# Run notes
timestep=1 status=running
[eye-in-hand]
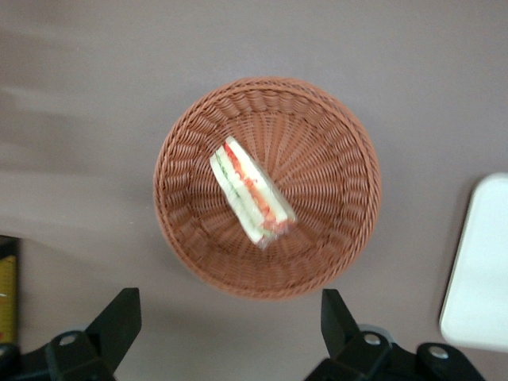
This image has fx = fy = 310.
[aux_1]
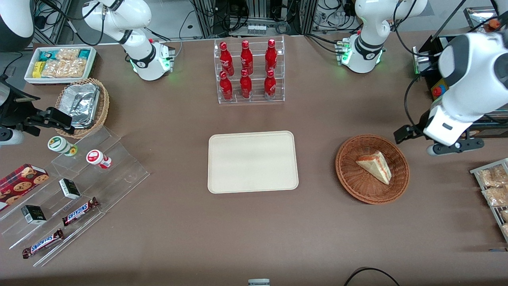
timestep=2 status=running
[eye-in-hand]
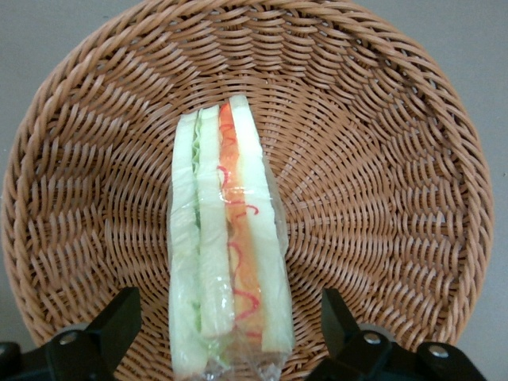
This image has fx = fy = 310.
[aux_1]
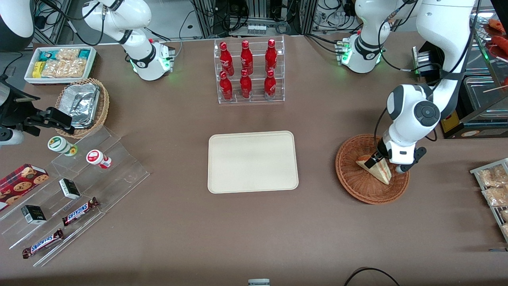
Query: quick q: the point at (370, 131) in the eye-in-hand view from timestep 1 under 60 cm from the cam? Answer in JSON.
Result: {"value": true}
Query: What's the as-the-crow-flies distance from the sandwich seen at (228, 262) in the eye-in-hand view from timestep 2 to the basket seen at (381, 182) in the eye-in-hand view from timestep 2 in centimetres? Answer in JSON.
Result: {"value_cm": 14.5}
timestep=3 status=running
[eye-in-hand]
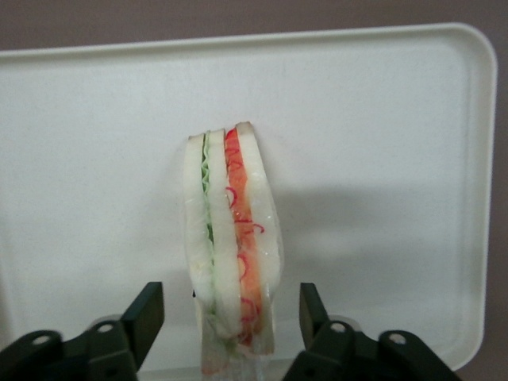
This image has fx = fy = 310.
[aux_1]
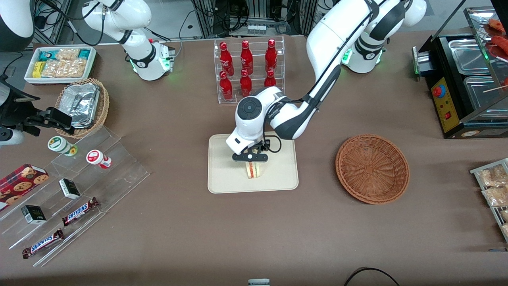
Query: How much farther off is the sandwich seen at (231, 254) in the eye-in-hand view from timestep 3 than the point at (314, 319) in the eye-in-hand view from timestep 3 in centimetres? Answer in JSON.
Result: {"value_cm": 3.7}
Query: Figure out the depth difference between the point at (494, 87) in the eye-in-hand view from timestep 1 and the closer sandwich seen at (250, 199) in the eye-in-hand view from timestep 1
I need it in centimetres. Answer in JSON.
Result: {"value_cm": 6.9}
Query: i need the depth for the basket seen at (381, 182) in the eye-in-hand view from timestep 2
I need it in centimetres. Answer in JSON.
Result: {"value_cm": 22.3}
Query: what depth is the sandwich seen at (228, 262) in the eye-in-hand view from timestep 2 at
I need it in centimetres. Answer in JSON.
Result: {"value_cm": 12.8}
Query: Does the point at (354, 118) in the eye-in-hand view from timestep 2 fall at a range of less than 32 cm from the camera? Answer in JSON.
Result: {"value": true}
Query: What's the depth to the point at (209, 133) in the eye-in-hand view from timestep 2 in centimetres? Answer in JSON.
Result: {"value_cm": 16.7}
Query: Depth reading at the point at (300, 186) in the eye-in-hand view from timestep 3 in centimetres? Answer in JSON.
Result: {"value_cm": 22.9}
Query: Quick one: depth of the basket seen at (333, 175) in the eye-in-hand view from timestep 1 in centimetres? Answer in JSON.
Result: {"value_cm": 42.9}
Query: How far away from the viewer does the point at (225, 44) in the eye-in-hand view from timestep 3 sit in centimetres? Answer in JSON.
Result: {"value_cm": 21.3}
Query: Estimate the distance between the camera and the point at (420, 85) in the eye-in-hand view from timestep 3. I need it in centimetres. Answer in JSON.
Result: {"value_cm": 22.2}
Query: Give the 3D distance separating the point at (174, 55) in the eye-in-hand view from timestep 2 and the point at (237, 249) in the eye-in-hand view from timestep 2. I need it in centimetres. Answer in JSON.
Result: {"value_cm": 12.9}
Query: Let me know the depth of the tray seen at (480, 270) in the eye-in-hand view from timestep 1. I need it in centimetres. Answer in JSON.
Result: {"value_cm": 46.2}
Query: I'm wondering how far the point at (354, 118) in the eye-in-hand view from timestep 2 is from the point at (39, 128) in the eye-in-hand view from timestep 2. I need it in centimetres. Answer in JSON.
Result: {"value_cm": 19.7}
